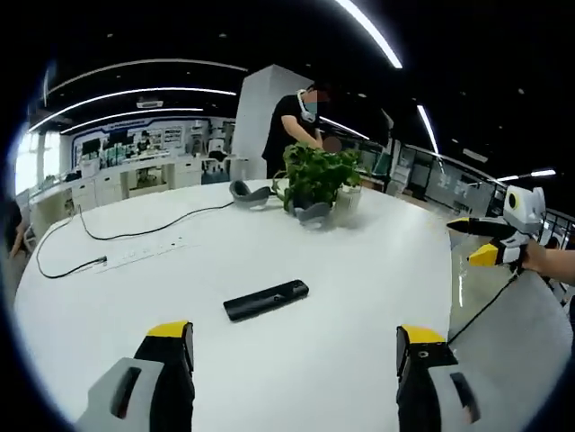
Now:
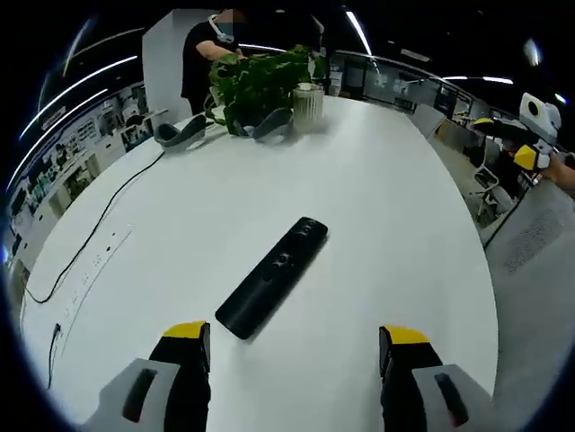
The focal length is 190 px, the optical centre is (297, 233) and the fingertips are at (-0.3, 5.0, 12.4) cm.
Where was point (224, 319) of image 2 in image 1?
[227, 307]
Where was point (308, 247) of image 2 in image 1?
[292, 295]
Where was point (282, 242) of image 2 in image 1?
[279, 287]
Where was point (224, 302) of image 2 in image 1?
[232, 299]
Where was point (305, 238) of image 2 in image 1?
[292, 290]
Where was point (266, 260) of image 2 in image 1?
[267, 291]
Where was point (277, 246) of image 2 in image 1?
[275, 288]
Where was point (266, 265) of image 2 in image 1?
[266, 293]
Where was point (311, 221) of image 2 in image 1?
[300, 283]
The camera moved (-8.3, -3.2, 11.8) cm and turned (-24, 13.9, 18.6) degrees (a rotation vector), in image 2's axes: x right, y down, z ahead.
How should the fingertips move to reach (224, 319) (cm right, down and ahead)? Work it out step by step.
Match in image 1: (227, 307)
Lens distortion: too large to triangulate
Depth by eye ≈ 14.3 cm
Right of the camera ≈ -6.3 cm
Down from the camera ≈ 7.3 cm
From the fingertips = (right, down, depth) - fingertips = (-6.3, 7.3, 14.3) - (-0.3, 5.0, 12.4) = (-6.0, 2.3, 1.9) cm
Between the fingers? no
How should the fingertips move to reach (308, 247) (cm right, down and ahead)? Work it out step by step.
Match in image 1: (292, 295)
Lens distortion: small
Corrected for the turn = (292, 295) rotated by (24, -13.9, -18.6) degrees = (253, 221)
Parallax in x = 253 - 308 = -55 px
Pixels from centre = 253 - 297 = -44 px
Depth = (focal length × move right - pixels from centre × move ahead) / parallax = (190 × (-8.3) - (-44) × 11.8) / (-55) = (-1577 - (-519.2)) / (-55) = -1057.8 / (-55) = 19.2 cm
Right of the camera = (x - centre x) × depth / focal length = (308 - 297) × 19.2 / 190 = 1.1 cm
Down from the camera = (y - centre y) × depth / focal length = (247 - 233) × 19.2 / 190 = 1.4 cm
From the fingertips = (right, down, depth) - fingertips = (1.1, 1.4, 19.2) - (-0.3, 5.0, 12.4) = (1.4, -3.6, 6.8) cm
Between the fingers? no
